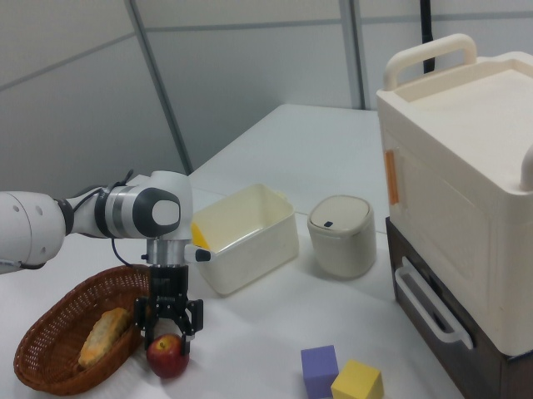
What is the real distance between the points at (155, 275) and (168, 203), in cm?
15.2
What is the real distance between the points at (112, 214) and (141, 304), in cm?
22.0
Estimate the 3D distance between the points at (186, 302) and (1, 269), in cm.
38.7
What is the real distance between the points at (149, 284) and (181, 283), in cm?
6.3
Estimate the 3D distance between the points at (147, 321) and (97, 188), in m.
0.277
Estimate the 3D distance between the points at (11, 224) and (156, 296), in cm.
39.7
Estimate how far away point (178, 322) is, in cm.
95.8
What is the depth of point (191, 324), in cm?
95.3
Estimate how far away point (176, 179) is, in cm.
95.5
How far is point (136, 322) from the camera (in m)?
1.000
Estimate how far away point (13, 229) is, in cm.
63.7
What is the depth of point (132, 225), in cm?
86.5
